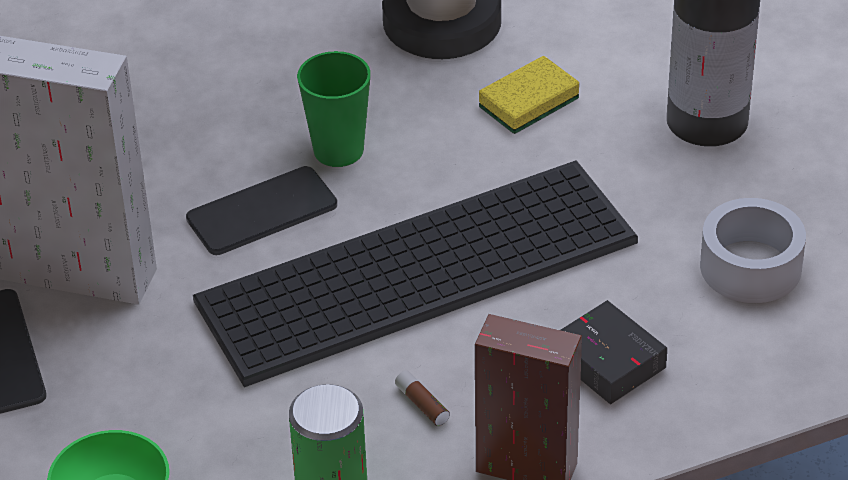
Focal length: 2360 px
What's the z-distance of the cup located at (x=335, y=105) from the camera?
Approximately 2.42m

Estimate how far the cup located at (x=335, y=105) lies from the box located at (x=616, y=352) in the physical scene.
Approximately 0.41m

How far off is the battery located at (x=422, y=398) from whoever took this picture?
Approximately 2.23m

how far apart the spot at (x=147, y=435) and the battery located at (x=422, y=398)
Approximately 0.26m

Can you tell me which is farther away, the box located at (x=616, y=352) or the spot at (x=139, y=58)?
The spot at (x=139, y=58)

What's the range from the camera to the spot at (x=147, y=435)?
Approximately 2.23m

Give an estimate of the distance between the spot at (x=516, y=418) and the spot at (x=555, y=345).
Approximately 0.09m

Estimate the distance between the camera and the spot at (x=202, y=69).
Approximately 2.61m

